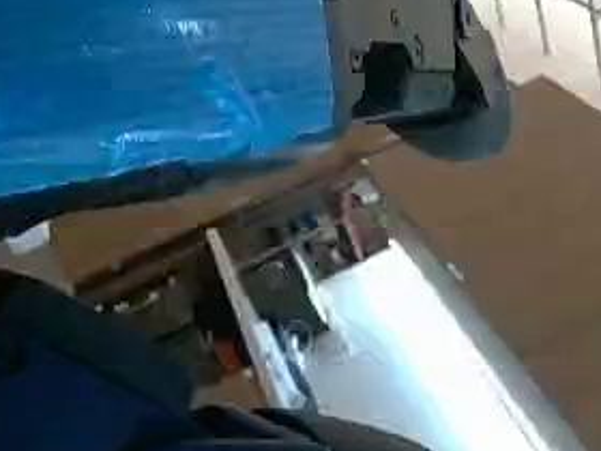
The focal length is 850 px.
1. Pixel (151, 250) is it farther from camera than pixel (511, 187)? Write 1 for yes and 0 for no.
1
2. Pixel (537, 355) is it farther from camera than pixel (89, 241)? Write 1 for yes and 0 for no.
0
3. Pixel (125, 306) is it farther from camera than pixel (561, 54)? Write 1 for yes and 0 for no.
0
4. the depth at pixel (368, 361)?
roughly 10.1ft
5. Estimate the real-world distance between pixel (561, 54) and pixel (151, 250).
roughly 7.5ft
